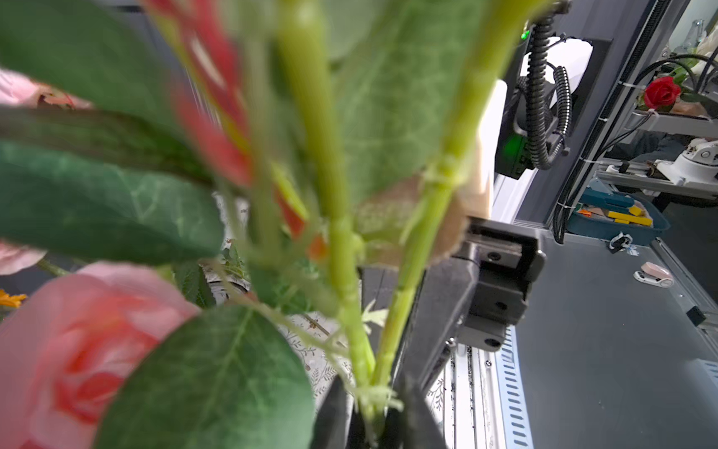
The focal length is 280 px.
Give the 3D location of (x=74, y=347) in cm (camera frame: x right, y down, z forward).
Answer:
(-6.7, 2.7, 6.9)

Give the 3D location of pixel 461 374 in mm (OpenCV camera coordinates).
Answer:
(177, 241, 475)

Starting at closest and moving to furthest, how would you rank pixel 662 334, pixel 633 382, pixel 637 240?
1. pixel 633 382
2. pixel 662 334
3. pixel 637 240

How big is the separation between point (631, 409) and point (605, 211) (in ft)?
1.59

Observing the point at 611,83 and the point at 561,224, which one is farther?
the point at 561,224

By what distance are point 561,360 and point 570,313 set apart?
0.12m

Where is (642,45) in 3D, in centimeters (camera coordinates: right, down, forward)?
(53.7, -31.7, 50.9)

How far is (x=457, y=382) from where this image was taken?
466 mm

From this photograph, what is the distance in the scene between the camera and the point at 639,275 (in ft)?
2.08

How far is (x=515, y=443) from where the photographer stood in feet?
1.31

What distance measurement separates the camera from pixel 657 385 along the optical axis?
1.506 ft

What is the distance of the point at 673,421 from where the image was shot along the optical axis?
16.49 inches

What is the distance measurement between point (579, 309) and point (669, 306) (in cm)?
20.8

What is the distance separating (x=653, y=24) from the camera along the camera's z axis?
0.49 m

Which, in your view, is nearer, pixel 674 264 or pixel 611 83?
pixel 611 83

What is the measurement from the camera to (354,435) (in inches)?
3.78

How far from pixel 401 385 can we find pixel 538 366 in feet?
1.76

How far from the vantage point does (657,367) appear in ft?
1.58

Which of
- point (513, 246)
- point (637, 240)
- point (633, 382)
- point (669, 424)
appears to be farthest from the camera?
point (637, 240)

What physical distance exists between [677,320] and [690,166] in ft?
2.30

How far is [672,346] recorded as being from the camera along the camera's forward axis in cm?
51.1

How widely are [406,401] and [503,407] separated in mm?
473

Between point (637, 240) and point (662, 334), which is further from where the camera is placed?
point (637, 240)
